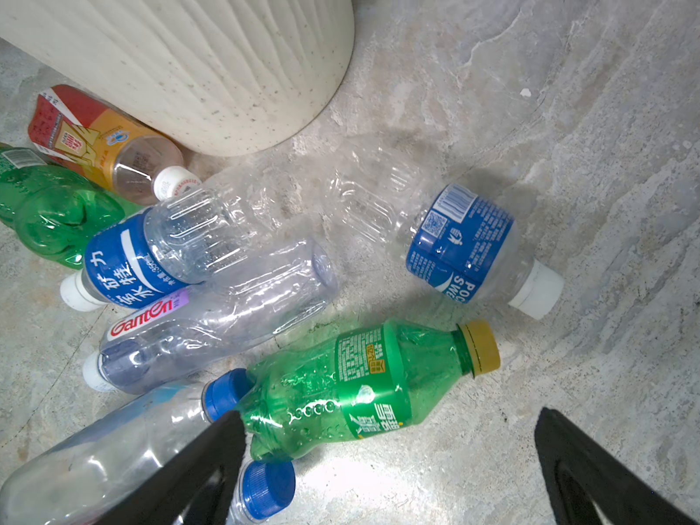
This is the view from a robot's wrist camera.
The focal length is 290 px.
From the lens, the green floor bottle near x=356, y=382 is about 0.164 m away.
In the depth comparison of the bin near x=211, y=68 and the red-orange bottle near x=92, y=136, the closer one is the bin.
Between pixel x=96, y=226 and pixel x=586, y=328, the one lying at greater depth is pixel x=96, y=226.
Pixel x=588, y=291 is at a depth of 0.191 m.
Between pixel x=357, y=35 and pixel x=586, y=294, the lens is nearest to pixel x=586, y=294.
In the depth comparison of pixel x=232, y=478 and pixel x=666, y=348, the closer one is pixel x=232, y=478.
